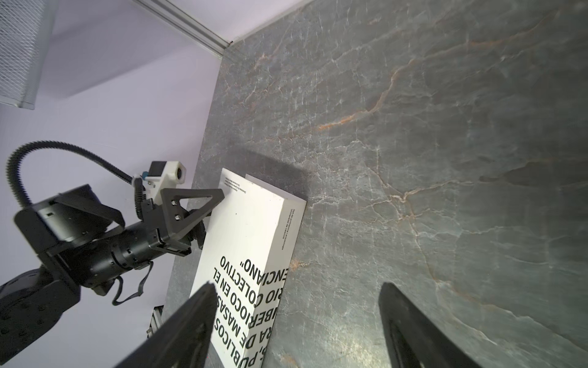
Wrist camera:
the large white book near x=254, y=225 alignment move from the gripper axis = left: 5.2 centimetres / down: 8.4 centimetres
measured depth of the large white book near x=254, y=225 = 26.6 centimetres
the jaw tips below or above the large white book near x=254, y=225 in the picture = below
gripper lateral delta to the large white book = left: 5.2 centimetres
